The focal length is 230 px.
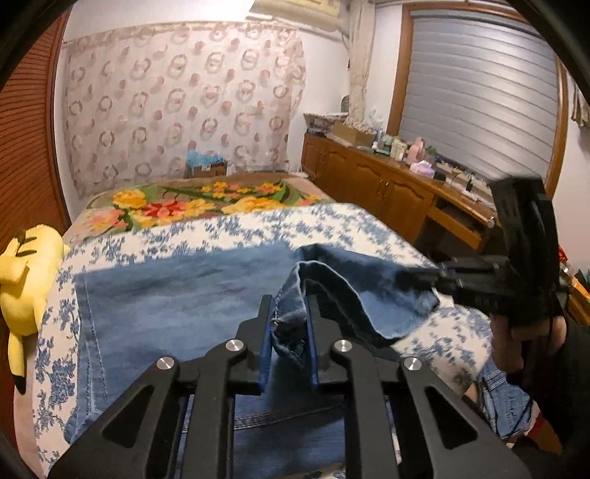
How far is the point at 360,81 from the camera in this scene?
1.649 meters

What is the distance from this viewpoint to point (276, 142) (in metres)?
2.015

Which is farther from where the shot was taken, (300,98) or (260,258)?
(300,98)

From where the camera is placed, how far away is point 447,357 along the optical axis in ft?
0.724

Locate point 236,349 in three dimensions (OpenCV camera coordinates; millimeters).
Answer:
(-19, 36, 75)

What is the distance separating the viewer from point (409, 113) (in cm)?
150.6

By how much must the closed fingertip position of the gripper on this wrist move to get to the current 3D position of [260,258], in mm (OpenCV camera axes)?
(-33, -22, 143)

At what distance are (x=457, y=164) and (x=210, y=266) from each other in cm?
180.7

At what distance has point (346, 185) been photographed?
5.850 feet

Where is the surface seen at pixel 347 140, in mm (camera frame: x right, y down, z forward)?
(484, -889, 1690)

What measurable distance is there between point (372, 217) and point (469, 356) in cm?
37.8

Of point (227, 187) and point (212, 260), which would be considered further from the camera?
point (227, 187)

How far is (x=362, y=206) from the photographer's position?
5.471 feet

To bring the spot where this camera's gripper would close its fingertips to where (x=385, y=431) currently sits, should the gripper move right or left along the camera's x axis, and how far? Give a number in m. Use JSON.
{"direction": "right", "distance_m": 0.025}

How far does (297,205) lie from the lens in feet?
3.851

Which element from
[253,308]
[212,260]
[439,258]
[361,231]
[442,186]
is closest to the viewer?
[253,308]

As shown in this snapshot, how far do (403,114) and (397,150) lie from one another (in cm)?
43.2

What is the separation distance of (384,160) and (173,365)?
172.3 cm

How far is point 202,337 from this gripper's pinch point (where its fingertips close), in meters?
0.115

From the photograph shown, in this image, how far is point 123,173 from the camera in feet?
5.069

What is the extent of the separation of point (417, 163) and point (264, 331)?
1598 millimetres

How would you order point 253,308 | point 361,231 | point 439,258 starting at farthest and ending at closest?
1. point 439,258
2. point 361,231
3. point 253,308

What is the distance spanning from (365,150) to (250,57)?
51.28 inches

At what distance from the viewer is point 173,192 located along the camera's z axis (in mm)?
1137

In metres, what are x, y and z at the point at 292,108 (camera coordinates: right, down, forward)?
(0.045, -1.332, 1.897)

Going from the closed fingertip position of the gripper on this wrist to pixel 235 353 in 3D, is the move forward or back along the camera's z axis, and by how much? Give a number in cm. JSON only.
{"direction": "back", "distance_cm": 5.8}
